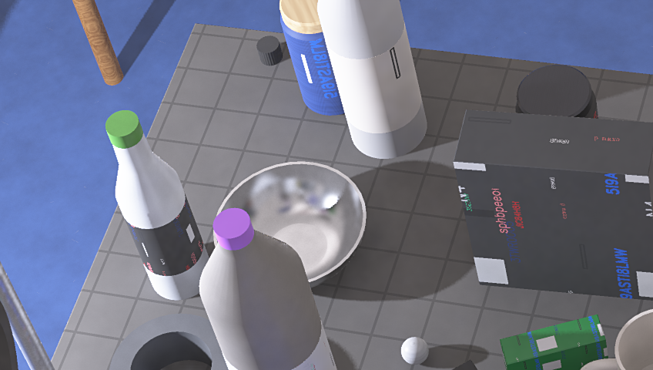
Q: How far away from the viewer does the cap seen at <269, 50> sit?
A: 7.4 ft
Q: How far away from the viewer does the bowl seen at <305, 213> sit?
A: 7.0 ft
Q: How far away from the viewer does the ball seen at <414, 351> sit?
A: 6.5 ft
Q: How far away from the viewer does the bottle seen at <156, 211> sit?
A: 6.5 ft
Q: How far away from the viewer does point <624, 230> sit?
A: 6.3 ft
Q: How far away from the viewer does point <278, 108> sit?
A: 7.3 ft
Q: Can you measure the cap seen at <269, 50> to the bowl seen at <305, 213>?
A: 0.7 ft
